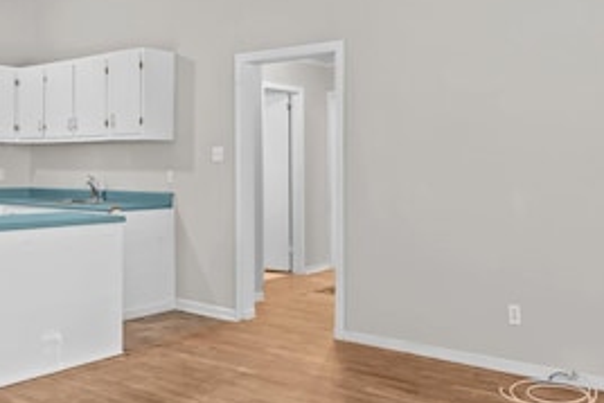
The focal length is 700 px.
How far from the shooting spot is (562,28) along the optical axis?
3819 mm

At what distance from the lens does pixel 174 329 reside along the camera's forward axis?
5.23 meters

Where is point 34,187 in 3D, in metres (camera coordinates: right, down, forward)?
(-2.72, -0.15, 7.18)

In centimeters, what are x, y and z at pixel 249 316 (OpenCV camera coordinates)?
(-41, 88, 552)

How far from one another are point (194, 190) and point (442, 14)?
2.53 metres

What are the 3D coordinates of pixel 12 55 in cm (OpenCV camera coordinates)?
(-293, -149, 705)

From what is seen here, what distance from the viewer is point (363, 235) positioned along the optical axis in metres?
4.72

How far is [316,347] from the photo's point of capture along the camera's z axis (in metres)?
4.72

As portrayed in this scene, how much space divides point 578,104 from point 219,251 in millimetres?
2957

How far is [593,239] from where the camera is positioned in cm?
378

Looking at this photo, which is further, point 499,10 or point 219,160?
point 219,160

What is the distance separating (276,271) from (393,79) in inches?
144

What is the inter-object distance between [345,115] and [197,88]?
1539mm

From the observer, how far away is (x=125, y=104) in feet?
18.8

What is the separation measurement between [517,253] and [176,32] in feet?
11.0

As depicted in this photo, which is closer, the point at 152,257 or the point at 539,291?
the point at 539,291

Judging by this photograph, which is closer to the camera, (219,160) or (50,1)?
(219,160)

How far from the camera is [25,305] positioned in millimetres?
4029

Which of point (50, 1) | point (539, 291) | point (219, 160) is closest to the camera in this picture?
point (539, 291)

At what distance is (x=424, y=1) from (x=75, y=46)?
376cm

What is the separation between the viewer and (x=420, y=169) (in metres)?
4.43

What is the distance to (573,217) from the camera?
3.85 metres

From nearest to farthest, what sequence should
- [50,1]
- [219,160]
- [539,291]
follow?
[539,291] < [219,160] < [50,1]
